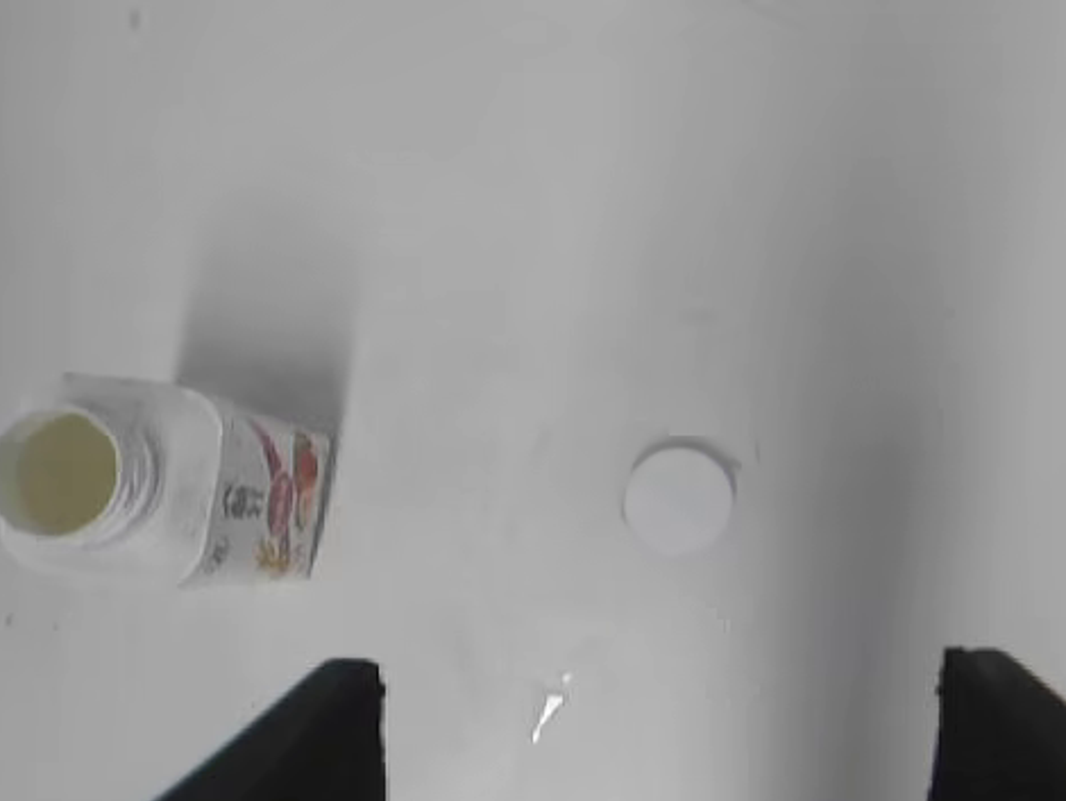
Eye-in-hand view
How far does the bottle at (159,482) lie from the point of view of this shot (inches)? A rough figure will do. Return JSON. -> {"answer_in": 12}
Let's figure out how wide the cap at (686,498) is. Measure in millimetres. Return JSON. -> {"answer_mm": 40}
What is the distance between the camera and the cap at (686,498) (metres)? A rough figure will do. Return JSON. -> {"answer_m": 0.40}
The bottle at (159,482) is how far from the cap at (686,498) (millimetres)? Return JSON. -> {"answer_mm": 174}
